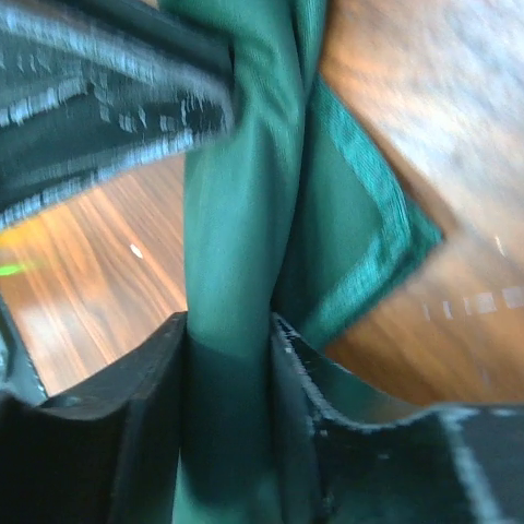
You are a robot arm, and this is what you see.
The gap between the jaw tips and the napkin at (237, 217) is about 4.5 centimeters.
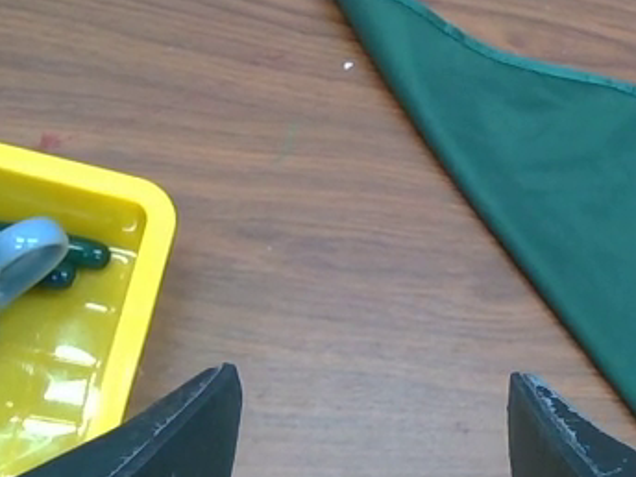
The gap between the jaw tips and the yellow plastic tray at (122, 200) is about 20.8 centimeters.
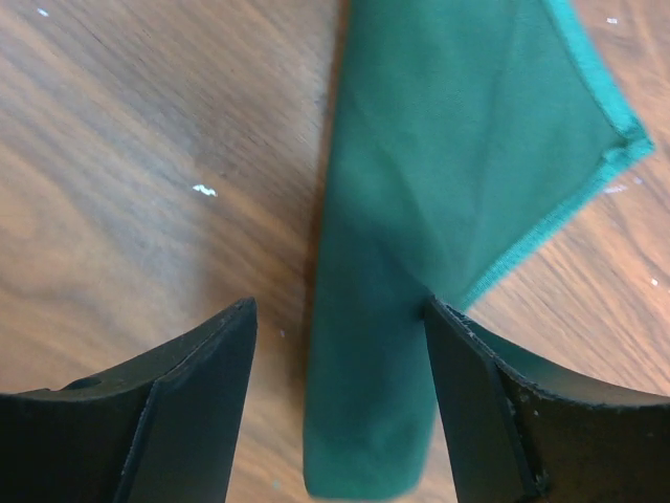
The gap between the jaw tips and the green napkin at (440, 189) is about 6.1 centimeters.
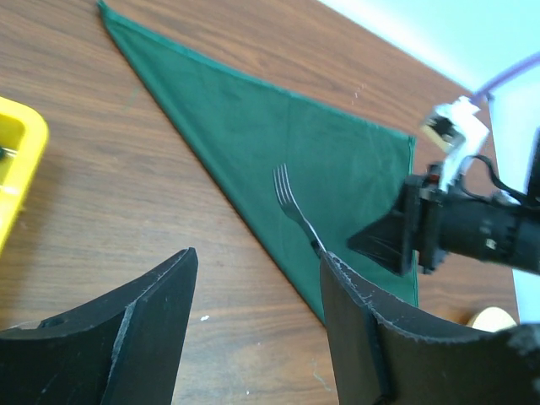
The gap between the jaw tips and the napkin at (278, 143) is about 28.2 centimeters.
